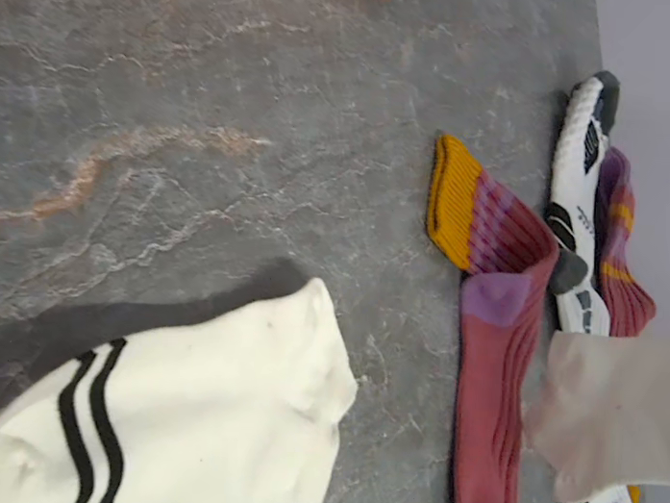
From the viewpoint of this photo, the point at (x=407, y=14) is 0.410 m away.
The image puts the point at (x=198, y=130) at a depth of 0.266 m.
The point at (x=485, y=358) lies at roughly 0.419 m from the camera.
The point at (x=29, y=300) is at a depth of 0.202 m.
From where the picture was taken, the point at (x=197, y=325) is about 0.241 m away.
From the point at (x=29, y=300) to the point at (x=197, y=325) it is 0.063 m.
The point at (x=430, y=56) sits 0.426 m from the camera.
